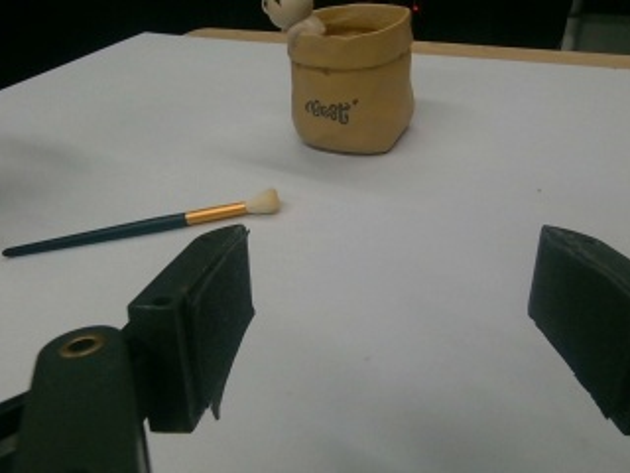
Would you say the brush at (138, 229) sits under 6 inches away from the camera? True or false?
False.
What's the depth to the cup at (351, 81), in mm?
249 millimetres.
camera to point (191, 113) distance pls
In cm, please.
38.8 centimetres.
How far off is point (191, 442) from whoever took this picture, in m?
0.156 metres.
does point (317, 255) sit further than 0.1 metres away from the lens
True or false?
True.
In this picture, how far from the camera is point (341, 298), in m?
0.193 metres.
